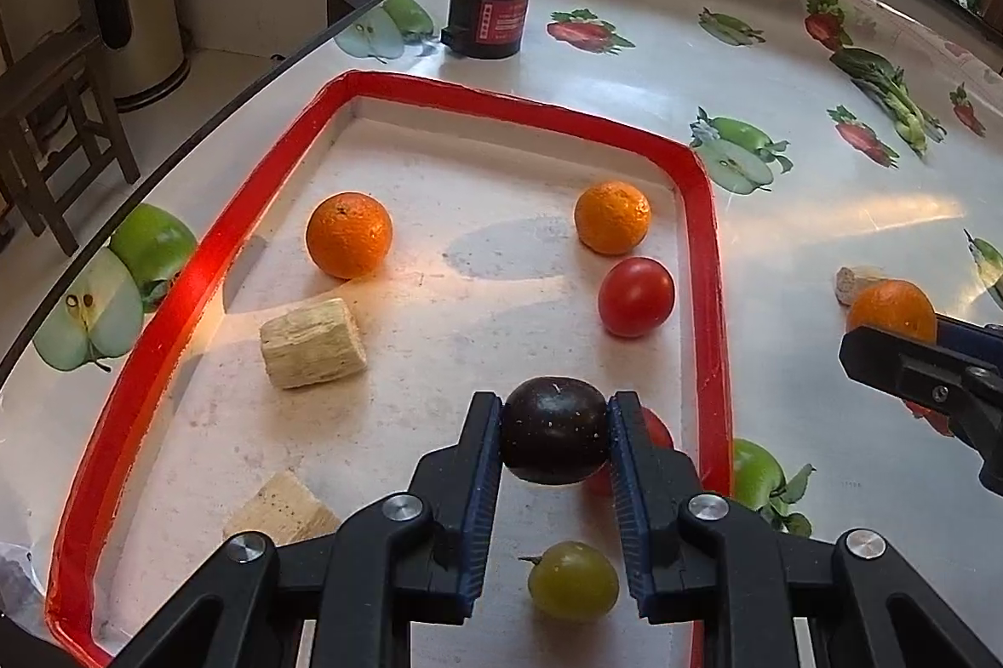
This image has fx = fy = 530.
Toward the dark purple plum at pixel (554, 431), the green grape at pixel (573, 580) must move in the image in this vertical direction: up.
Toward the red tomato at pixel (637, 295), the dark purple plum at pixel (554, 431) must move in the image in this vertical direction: up.
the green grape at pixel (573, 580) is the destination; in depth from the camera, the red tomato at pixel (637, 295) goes closer
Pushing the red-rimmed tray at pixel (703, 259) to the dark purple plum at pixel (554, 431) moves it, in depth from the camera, closer
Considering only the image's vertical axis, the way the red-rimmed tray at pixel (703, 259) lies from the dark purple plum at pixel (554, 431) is up.
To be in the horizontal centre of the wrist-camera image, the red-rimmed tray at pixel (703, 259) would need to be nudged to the left.
